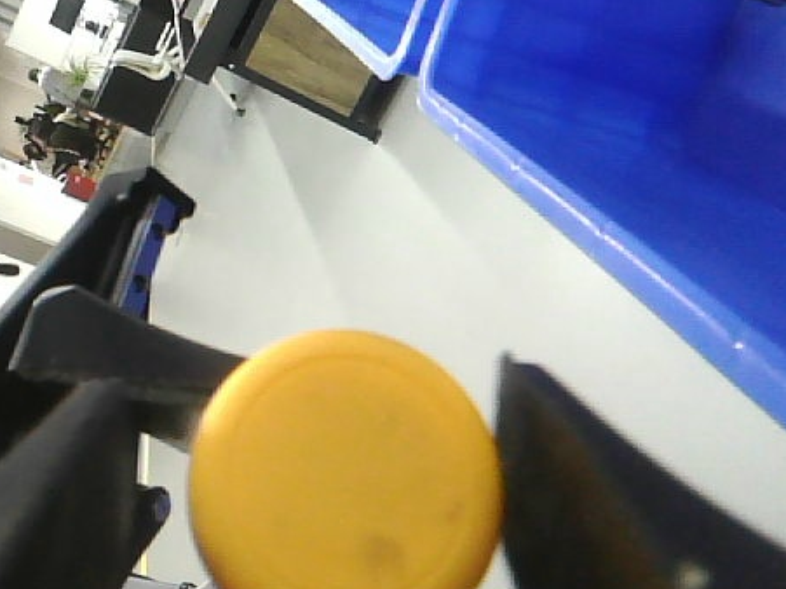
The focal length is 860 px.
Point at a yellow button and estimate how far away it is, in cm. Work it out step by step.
Position in the image: (345, 490)
Edge pixels: (190, 484), (501, 484)
Apparent span = 501 − 190 = 311 px
Real span ≈ 3.7 cm
Distance from the camera = focal length × real span ÷ apparent span = 860 × 3.7 ÷ 311 = 10.2 cm
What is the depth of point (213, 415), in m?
0.106
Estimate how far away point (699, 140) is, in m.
0.486
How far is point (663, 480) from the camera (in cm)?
8.3
